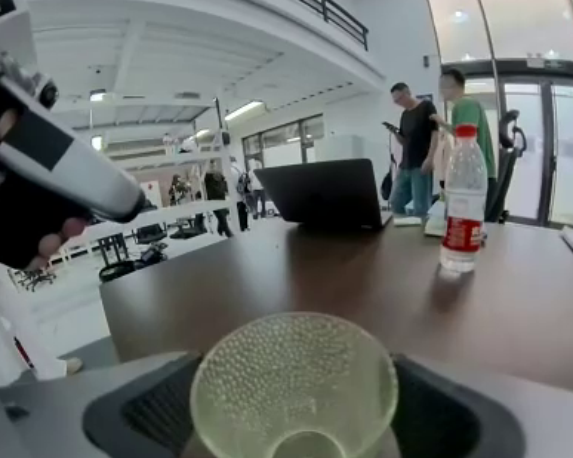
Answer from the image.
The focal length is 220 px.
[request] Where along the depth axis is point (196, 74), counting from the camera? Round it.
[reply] Roughly 9 feet.
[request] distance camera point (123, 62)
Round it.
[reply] Roughly 6 feet.
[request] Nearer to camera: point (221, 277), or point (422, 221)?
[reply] Point (221, 277).
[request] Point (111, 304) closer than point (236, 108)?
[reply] Yes.
